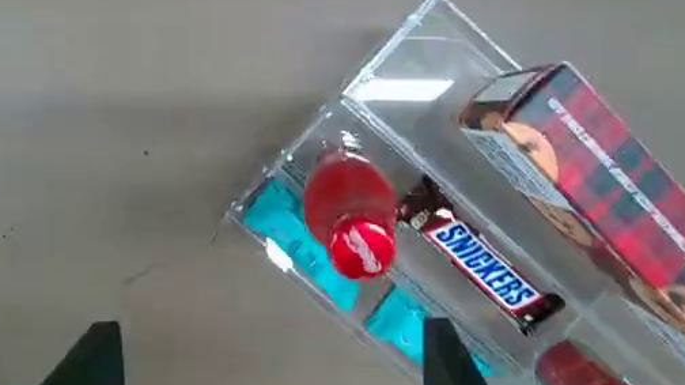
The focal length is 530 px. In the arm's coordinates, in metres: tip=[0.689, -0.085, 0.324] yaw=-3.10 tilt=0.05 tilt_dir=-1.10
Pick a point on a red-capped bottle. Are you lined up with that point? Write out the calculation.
Red-capped bottle: pixel (348, 212)
Going straight down, the gripper lands at: (305, 178)
Gap right in the image ~ 0.025 m
Gap up in the image ~ 0.018 m, after correcting for the viewing angle (in raw pixels, the point is below the landing spot)
Image right, in the arm's axes = (cos(yaw), sin(yaw)) = (cos(-3.10), sin(-3.10)) = (-0.999, -0.042)
Image up, in the arm's axes = (-sin(yaw), cos(yaw)) = (0.042, -0.999)
Move = gap right * image right + gap up * image up = 0.025 * (-0.999, -0.042) + 0.018 * (0.042, -0.999) = (-0.024, -0.019) m
Goal = tip + move = (0.689, -0.085) + (-0.024, -0.019) = (0.665, -0.104) m
Distance to move = sqrt((-0.024)**2 + (-0.019)**2) = 0.031 m
Lined up (within 0.02 m)? 0.031 >= 0.02, so no
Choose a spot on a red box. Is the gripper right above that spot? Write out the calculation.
Red box: pixel (590, 170)
Going straight down, the gripper lands at: (305, 178)
Gap right in the image ~ 0.136 m
Gap up in the image ~ 0.033 m
Image right, in the arm's axes = (cos(yaw), sin(yaw)) = (cos(-3.10), sin(-3.10)) = (-0.999, -0.042)
Image up, in the arm's axes = (-sin(yaw), cos(yaw)) = (0.042, -0.999)
Move = gap right * image right + gap up * image up = 0.136 * (-0.999, -0.042) + 0.033 * (0.042, -0.999) = (-0.134, -0.039) m
Goal = tip + move = (0.689, -0.085) + (-0.134, -0.039) = (0.555, -0.124) m
Distance to move = sqrt((-0.134)**2 + (-0.039)**2) = 0.140 m
Lined up (within 0.02 m)? 0.140 >= 0.02, so no
